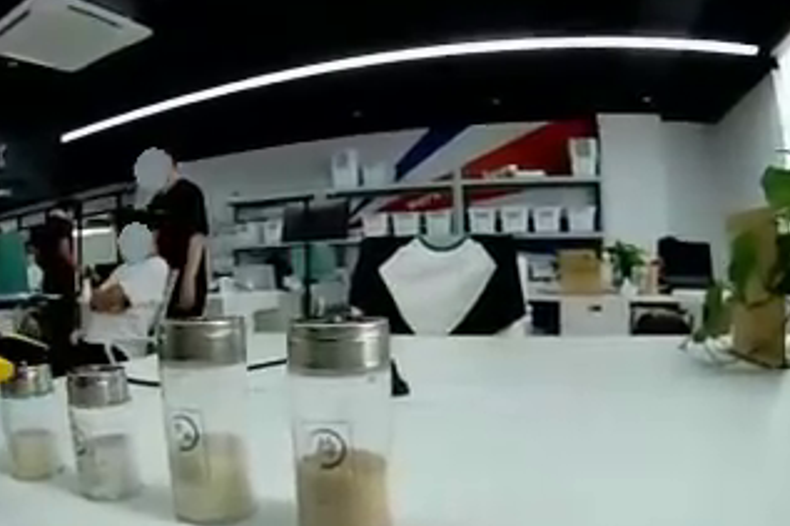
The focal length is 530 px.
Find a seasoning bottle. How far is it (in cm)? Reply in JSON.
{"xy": [342, 380], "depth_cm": 26.0}
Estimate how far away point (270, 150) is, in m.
5.174
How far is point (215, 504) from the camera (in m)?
0.295
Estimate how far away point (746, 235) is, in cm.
68.8
